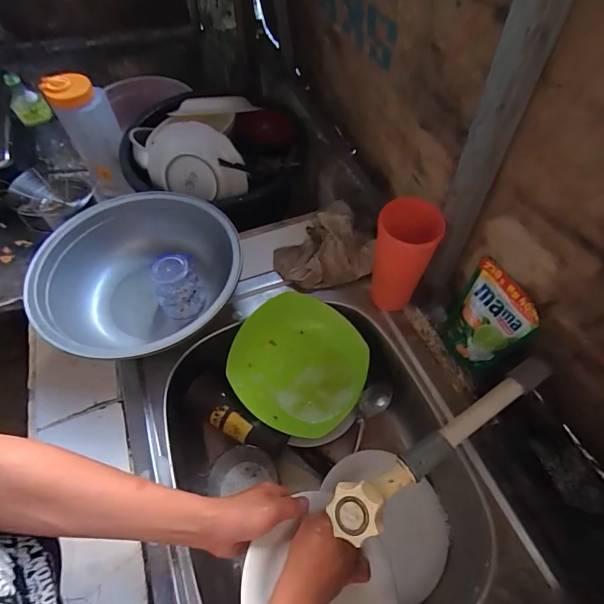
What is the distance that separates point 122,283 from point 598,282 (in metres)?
0.663

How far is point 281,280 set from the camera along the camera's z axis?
0.656m

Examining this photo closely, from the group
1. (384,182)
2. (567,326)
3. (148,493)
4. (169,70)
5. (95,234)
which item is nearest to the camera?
(148,493)

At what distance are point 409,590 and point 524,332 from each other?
0.385 meters

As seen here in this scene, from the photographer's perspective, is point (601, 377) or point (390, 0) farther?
point (390, 0)

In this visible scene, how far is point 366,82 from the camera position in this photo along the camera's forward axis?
0.684 metres

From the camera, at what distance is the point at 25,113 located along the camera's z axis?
37.48 inches

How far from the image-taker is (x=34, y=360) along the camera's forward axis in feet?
1.902

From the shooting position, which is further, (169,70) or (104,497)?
(169,70)

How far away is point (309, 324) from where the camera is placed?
63.6 cm

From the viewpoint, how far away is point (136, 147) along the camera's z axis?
0.789 m

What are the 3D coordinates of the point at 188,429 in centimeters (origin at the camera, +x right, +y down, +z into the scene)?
(-17.7, 19.8, 56.2)

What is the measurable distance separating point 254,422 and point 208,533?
0.587 ft

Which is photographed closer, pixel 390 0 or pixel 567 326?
pixel 567 326

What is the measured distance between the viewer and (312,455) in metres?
0.586

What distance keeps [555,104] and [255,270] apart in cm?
48.5

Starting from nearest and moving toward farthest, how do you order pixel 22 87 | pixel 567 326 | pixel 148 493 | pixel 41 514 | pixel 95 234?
pixel 41 514
pixel 148 493
pixel 567 326
pixel 95 234
pixel 22 87

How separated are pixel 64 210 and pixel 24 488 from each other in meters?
0.705

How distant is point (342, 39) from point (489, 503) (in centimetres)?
81.8

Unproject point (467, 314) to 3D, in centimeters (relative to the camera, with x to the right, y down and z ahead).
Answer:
(25.2, 1.9, 55.2)

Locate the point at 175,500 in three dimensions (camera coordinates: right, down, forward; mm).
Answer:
(-133, 209, 381)

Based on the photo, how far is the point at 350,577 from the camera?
40.8 cm

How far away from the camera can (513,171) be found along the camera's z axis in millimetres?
401
